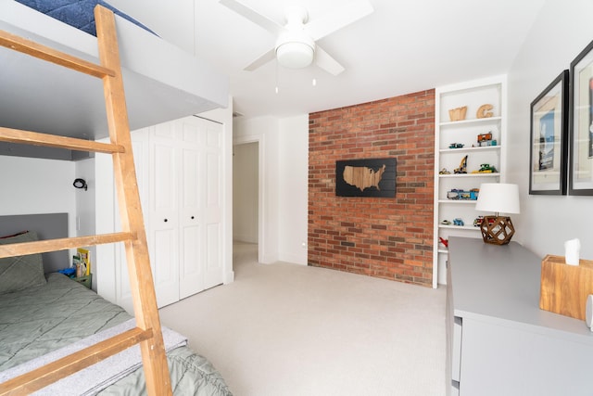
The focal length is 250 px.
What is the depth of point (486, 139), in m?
2.888
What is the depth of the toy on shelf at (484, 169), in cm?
287.5
